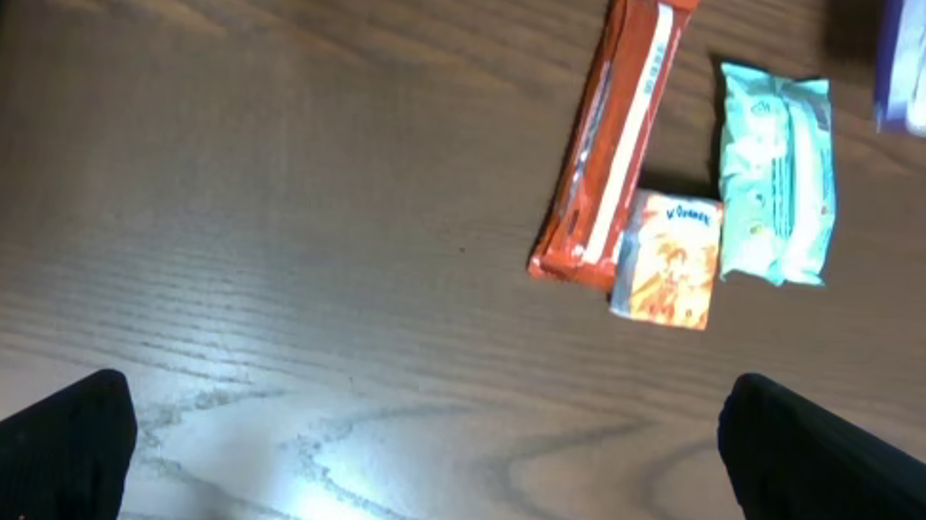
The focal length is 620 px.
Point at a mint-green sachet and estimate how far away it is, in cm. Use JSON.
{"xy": [776, 155], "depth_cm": 34.3}
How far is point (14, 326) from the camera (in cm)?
30.9
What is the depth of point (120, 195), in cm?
31.6
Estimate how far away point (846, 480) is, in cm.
6.9
